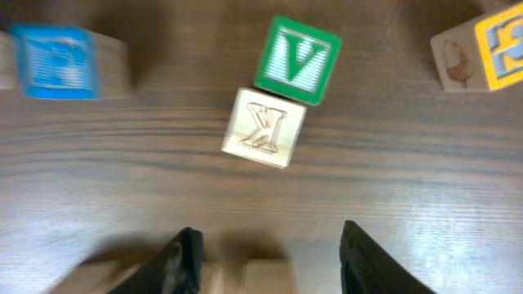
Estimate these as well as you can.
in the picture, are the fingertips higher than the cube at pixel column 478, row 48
no
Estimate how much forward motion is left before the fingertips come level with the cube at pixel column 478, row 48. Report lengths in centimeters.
5.0 cm
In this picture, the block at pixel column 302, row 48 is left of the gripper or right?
right
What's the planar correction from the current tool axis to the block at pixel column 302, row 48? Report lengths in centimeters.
right: 1.9 cm, up: 6.0 cm
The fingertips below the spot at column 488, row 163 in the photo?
yes
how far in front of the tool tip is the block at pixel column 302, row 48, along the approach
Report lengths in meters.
0.051 m
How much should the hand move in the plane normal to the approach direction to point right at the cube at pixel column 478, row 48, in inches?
right: 3.7 in, up: 2.4 in
